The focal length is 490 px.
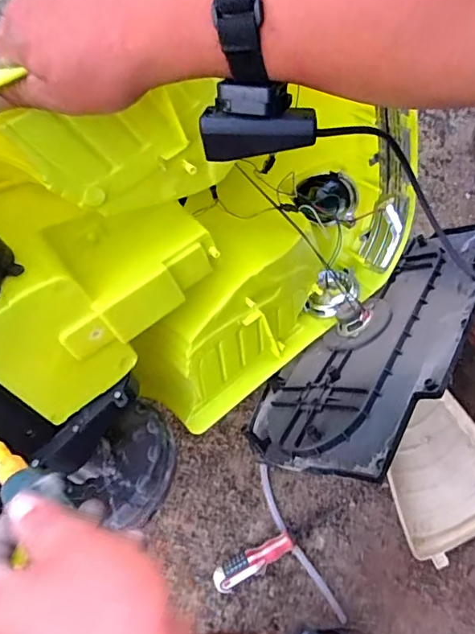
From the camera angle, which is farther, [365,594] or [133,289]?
[365,594]

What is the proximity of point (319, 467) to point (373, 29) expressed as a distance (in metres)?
0.418

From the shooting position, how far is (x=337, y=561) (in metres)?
0.691

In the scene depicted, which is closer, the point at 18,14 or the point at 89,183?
the point at 18,14

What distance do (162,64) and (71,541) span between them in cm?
26.0

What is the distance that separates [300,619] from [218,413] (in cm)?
29.6

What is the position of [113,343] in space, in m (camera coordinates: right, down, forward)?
(-0.115, 0.025, 0.500)

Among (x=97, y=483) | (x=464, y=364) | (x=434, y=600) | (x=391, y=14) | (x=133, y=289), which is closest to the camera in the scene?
(x=391, y=14)

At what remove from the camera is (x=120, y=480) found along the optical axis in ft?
1.856

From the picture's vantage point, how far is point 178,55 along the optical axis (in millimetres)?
278

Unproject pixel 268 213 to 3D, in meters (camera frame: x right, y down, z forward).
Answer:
(0.041, -0.129, 0.608)

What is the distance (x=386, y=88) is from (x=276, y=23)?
0.066 metres

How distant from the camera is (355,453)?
0.521 metres

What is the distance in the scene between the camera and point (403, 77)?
0.762 feet

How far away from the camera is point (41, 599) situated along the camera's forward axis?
24.1cm

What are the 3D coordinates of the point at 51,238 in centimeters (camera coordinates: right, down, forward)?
(-16.9, -7.4, 48.7)

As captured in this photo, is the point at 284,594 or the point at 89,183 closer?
the point at 89,183

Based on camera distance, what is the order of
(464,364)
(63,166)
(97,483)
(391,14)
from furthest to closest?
(464,364) → (97,483) → (63,166) → (391,14)

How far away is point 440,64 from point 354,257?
20.16 inches

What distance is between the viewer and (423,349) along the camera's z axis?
0.573 m

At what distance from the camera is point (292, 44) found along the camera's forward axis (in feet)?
0.811

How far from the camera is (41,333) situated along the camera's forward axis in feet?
1.487

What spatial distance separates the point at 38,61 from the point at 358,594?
0.703 metres
